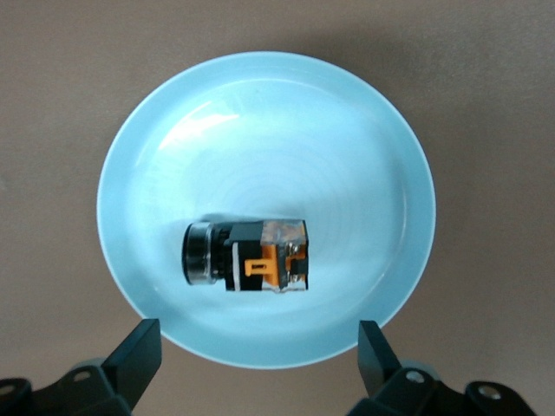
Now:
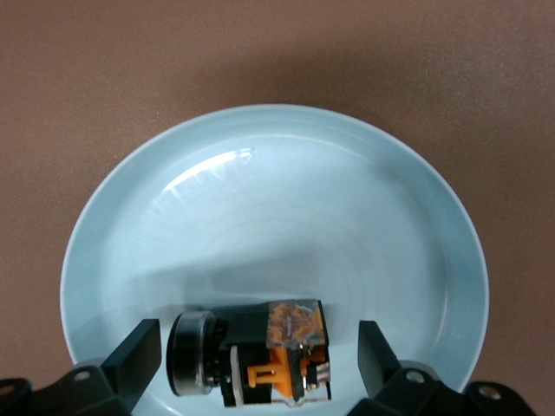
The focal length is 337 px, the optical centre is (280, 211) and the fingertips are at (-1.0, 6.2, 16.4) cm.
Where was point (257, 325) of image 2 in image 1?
[254, 229]
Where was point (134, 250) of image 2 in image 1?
[156, 172]
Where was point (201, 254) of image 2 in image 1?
[210, 177]
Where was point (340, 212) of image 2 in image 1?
[325, 149]
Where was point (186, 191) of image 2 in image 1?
[201, 124]
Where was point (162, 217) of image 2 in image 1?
[180, 144]
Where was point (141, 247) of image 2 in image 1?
[161, 169]
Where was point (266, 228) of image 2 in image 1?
[264, 158]
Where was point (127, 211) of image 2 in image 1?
[152, 138]
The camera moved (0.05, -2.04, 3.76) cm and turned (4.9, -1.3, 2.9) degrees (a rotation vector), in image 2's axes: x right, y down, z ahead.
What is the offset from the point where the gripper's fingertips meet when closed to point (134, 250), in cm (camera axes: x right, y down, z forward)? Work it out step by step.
Match in image 1: (156, 172)
Lens distortion: small
Without the rotation = (156, 172) rotated by (-4.9, 1.3, -2.9) degrees = (164, 207)
Disparity in y = 207 − 250 = -43 px
Pixels from centre = 207 − 211 = -4 px
Depth = (focal length × move down − pixels from centre × move ahead) / disparity = (337 × (-2.04) − (-4) × 3.76) / (-43) = (-687.48 − (-15.04)) / (-43) = -672.44 / (-43) = 15.6 cm
Right of the camera = (x − centre x) × depth / focal length = (134 − 280) × 15.6 / 337 = -6.8 cm
Down from the camera = (y − centre y) × depth / focal length = (250 − 211) × 15.6 / 337 = 1.8 cm
Offset = (right, down, depth) − fingertips = (-6.8, 1.8, 15.6) − (-1.0, 6.2, 16.4) = (-5.8, -4.4, -0.8) cm
Between the fingers? no
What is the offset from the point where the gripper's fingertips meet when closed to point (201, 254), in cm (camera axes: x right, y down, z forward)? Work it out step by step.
Match in image 1: (210, 177)
Lens distortion: small
Without the rotation = (210, 177) rotated by (-4.9, 1.3, -2.9) degrees = (217, 209)
Disparity in y = 209 − 254 = -45 px
Pixels from centre = 209 − 211 = -2 px
Depth = (focal length × move down − pixels from centre × move ahead) / disparity = (337 × (-2.04) − (-2) × 3.76) / (-45) = (-687.48 − (-7.52)) / (-45) = -679.96 / (-45) = 15.1 cm
Right of the camera = (x − centre x) × depth / focal length = (201 − 280) × 15.1 / 337 = -3.5 cm
Down from the camera = (y − centre y) × depth / focal length = (254 − 211) × 15.1 / 337 = 1.9 cm
Offset = (right, down, depth) − fingertips = (-3.5, 1.9, 15.1) − (-1.0, 6.2, 16.4) = (-2.5, -4.3, -1.3) cm
Between the fingers? no
